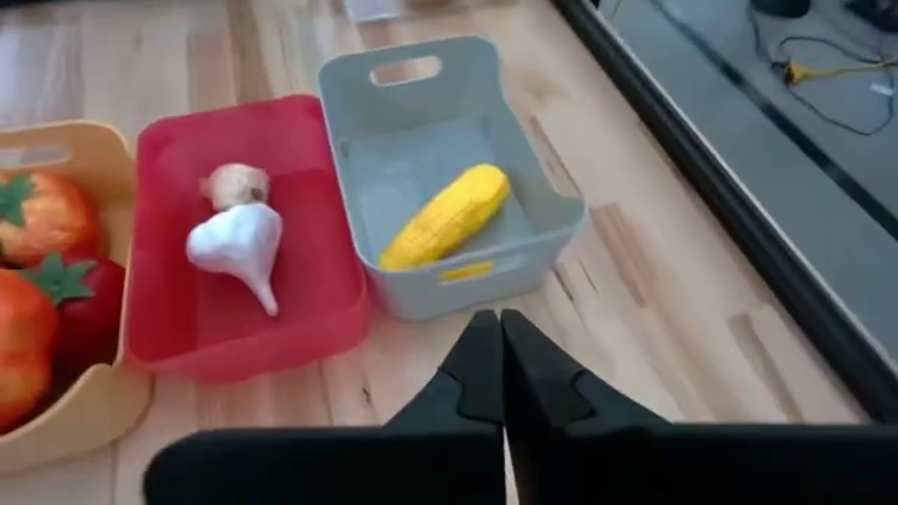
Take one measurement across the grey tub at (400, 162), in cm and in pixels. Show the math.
True size ≈ 15.1 cm
Edge pixels: (342, 198), (535, 150)
Size in pixels = √((535 - 342)² + (198 - 150)²) = 199 px
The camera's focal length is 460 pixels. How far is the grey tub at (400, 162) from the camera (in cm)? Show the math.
Depth = focal length · true size / size in pixels = 460 · 15.1 / 199 = 34.9 cm
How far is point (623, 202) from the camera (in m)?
0.371
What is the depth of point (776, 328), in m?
0.315
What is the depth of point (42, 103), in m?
0.414
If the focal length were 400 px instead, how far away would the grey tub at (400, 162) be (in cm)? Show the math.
Depth = focal length · true size / size in pixels = 400 · 15.1 / 199 = 30.4 cm
